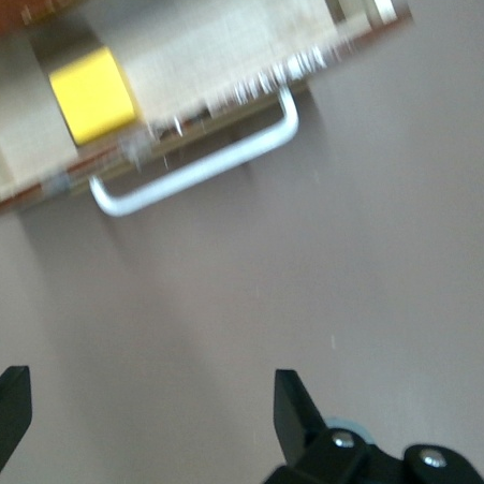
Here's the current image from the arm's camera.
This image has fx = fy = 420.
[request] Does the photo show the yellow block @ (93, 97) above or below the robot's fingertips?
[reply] In the photo, the yellow block @ (93, 97) is above the robot's fingertips.
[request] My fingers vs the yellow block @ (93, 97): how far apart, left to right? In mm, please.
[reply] The lateral move that lines the hand up with the yellow block @ (93, 97) is 52 millimeters to the left.
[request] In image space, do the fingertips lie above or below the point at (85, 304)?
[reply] In the photo, the fingertips are below the point at (85, 304).
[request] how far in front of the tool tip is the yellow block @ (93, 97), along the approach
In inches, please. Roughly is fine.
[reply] Along the tool axis, the yellow block @ (93, 97) sits beyond the tool tip by 6 inches.
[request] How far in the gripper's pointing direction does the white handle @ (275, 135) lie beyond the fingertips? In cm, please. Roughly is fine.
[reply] Projected onto the approach axis, the distance from the fingertips to the white handle @ (275, 135) comes to 15 centimeters.
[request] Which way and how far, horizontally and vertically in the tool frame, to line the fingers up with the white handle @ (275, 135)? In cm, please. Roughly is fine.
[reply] To line the gripper up with the white handle @ (275, 135) in its own frame, it should move 8 centimeters to the right and 11 centimeters up.
